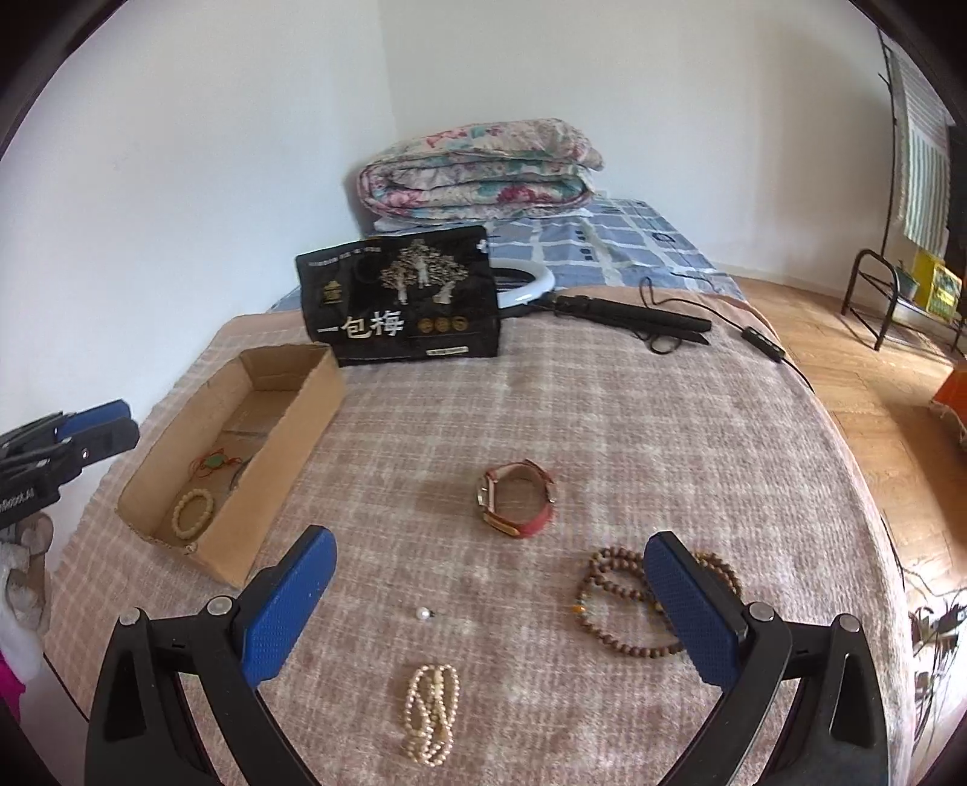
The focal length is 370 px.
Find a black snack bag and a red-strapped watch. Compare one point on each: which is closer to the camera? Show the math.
Black snack bag: at (417, 295), depth ≈ 39.7 cm
Red-strapped watch: at (525, 470), depth ≈ 28.4 cm
Depths: 28.4 < 39.7
Closer: red-strapped watch
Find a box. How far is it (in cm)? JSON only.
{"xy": [266, 407], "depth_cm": 39.6}
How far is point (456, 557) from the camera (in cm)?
24.8
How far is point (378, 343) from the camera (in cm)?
42.4
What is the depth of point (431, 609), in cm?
22.0
